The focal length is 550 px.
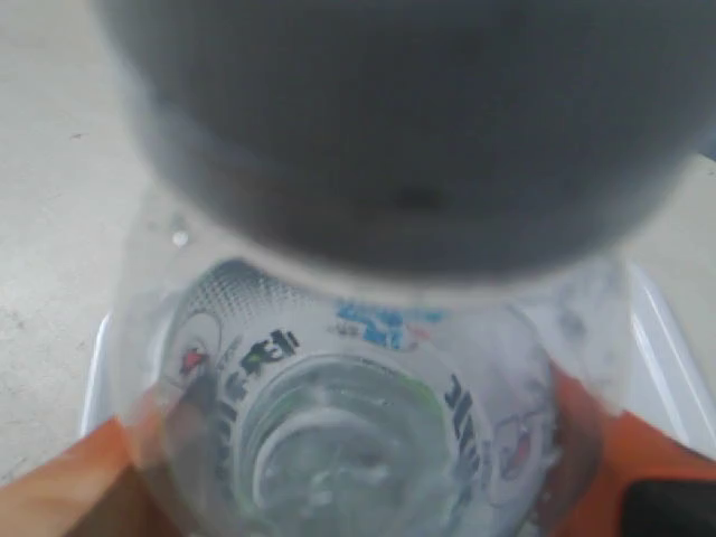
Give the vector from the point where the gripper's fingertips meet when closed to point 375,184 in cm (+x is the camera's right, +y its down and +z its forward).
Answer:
(0.8, -6.4, 15.0)

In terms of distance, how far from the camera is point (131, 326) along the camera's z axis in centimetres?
24.6

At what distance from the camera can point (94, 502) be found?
0.08 m

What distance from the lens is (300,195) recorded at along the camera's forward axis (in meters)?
0.28

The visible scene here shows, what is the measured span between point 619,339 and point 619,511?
18.4 centimetres

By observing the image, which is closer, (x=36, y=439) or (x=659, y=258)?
(x=36, y=439)

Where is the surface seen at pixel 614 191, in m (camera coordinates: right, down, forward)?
(0.136, -0.028, 0.293)

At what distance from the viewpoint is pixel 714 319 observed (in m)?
0.26

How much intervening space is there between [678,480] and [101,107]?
1.097ft

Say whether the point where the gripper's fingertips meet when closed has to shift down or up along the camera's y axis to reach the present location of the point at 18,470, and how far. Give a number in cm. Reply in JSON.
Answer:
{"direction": "down", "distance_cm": 5.3}

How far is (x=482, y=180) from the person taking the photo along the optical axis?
27.7cm

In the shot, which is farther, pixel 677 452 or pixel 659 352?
pixel 659 352

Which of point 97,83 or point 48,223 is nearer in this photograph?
point 48,223

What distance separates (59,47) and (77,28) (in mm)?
21

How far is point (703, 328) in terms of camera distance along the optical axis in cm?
25.5

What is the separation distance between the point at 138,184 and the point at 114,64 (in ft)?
0.33

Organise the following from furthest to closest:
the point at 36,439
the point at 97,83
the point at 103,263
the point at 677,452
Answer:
1. the point at 97,83
2. the point at 103,263
3. the point at 36,439
4. the point at 677,452

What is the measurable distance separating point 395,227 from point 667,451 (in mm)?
201

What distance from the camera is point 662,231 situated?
285 millimetres

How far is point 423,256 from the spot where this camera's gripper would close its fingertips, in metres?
0.16

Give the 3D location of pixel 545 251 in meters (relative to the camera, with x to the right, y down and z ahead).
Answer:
(0.094, 0.003, 0.276)

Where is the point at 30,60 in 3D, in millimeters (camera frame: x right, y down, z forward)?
(-202, -115, 346)

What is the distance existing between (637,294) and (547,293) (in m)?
0.04

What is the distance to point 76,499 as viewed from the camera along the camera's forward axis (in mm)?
72

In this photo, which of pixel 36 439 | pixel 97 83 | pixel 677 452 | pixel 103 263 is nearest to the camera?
pixel 677 452

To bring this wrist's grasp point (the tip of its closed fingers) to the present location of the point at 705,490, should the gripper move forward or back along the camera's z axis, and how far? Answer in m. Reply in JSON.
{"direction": "back", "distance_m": 0.054}

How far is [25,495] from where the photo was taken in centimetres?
7.0
